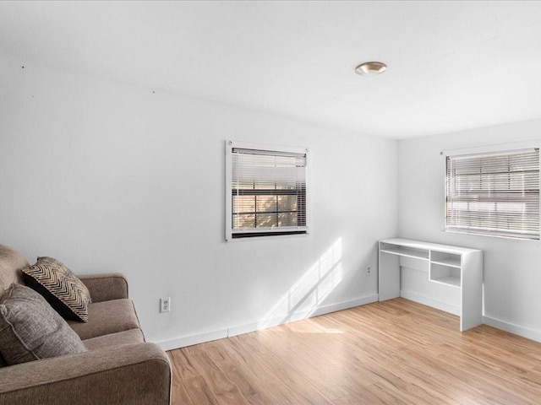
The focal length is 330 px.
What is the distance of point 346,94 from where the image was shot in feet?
8.84

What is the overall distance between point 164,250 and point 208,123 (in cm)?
120

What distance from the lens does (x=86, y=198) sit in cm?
248

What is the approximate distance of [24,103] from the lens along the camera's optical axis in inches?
89.2

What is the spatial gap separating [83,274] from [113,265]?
22 cm

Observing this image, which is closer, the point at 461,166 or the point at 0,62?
the point at 0,62

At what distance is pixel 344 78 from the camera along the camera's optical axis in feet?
7.69

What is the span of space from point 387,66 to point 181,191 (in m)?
1.88

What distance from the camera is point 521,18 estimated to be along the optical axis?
1.54 m

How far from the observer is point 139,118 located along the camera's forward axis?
8.78 ft

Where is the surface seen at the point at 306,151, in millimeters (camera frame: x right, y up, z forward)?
(397, 565, 3604)

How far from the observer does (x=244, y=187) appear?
3.22 meters

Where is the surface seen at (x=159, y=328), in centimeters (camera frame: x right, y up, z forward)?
(-95, -108, 278)

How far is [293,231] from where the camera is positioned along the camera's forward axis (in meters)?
3.54

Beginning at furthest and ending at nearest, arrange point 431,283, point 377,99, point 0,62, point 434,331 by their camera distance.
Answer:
point 431,283, point 434,331, point 377,99, point 0,62

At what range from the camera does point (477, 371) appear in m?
2.52

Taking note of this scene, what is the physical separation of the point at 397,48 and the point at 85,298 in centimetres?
240

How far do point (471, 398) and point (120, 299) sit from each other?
250cm

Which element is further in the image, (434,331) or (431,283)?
(431,283)

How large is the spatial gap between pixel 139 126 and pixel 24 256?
1244mm

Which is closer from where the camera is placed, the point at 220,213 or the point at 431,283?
the point at 220,213

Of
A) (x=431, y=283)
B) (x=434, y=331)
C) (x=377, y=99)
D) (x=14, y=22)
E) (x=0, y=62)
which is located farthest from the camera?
(x=431, y=283)

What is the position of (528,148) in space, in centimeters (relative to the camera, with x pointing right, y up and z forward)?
(255, 53, 322)
